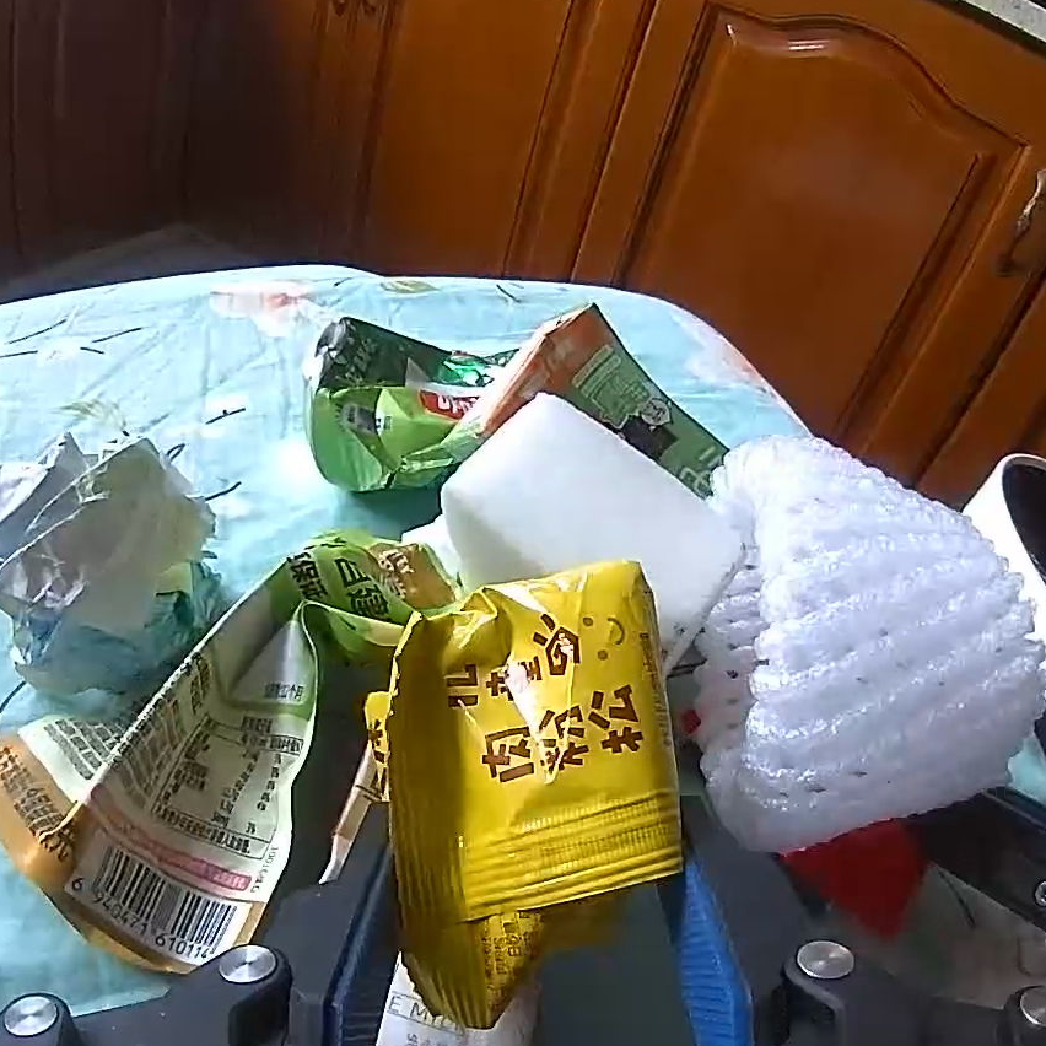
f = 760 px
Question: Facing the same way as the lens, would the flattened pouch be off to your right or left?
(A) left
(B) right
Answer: A

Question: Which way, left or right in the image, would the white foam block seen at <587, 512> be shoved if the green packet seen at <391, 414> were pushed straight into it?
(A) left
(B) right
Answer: B

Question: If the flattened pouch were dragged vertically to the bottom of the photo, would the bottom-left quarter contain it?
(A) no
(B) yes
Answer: B

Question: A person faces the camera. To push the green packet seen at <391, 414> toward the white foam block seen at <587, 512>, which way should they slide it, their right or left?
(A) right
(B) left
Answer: B

